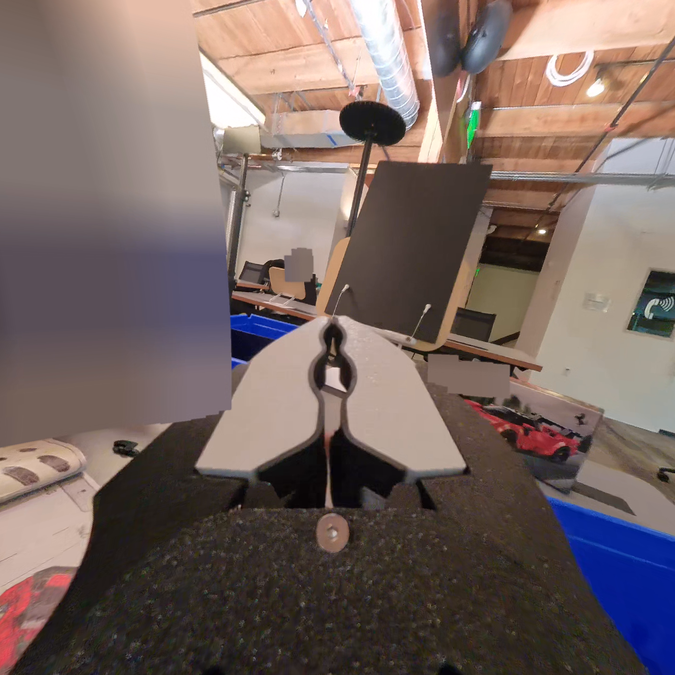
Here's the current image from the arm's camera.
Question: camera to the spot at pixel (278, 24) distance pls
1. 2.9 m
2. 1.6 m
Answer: 1.

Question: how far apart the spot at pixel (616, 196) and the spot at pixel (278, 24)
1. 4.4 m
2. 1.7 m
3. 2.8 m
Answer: 1.

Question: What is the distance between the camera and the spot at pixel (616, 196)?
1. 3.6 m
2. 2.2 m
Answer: 1.

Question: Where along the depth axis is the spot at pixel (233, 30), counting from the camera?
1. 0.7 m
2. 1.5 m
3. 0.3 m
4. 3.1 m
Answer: 4.

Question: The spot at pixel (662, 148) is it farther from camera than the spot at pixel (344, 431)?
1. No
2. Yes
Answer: 2.

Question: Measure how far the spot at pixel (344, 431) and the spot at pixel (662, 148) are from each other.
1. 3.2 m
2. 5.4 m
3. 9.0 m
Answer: 2.

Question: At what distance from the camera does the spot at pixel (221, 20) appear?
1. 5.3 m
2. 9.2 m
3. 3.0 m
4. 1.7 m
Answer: 3.

